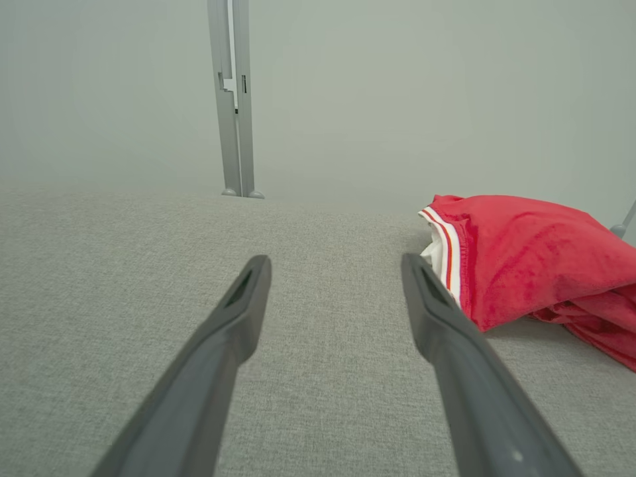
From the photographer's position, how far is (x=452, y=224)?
1.014 feet

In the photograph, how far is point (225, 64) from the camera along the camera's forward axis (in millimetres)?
695

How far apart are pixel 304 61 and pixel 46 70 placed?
59.1 cm

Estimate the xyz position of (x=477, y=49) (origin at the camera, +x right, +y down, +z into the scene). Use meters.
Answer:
(0.324, -0.384, 0.649)

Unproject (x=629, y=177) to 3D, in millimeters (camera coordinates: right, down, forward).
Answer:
(754, -148, 754)

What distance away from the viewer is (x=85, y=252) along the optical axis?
32.5 centimetres

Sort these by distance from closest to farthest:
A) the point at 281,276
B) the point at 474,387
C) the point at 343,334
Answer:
the point at 474,387 < the point at 343,334 < the point at 281,276

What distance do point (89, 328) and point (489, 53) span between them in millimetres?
797

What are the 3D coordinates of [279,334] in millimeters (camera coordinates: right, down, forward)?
(-30, 74, 252)

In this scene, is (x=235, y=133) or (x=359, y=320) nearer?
(x=359, y=320)

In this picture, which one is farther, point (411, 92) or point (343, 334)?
point (411, 92)

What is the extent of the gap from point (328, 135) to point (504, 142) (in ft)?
1.32

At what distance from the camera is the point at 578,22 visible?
0.61 meters

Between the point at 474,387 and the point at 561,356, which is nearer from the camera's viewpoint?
the point at 474,387

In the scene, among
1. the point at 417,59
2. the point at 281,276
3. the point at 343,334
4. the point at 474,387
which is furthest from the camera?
the point at 417,59

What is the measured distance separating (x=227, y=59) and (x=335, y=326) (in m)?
0.65

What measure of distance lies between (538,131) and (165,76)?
839mm

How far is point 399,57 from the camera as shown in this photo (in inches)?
26.23

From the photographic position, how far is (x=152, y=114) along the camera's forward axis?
75.9 centimetres

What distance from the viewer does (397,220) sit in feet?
1.45

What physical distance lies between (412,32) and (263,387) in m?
0.70

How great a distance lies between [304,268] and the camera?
0.32 m

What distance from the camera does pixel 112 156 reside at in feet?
2.68
